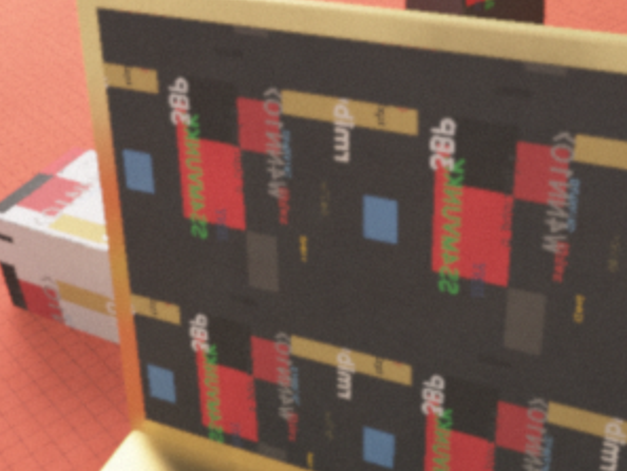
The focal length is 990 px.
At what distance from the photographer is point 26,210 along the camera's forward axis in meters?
0.509

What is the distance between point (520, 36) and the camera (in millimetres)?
289

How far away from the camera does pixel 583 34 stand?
28.3 cm

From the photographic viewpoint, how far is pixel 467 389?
1.167 feet

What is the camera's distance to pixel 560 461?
13.85 inches

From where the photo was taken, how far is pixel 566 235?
1.021 feet

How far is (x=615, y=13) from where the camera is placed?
0.787 m

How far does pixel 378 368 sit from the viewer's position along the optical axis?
370 millimetres

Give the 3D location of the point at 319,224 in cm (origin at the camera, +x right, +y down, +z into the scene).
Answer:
(0.2, -0.4, 35.2)

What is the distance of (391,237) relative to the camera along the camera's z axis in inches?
13.42
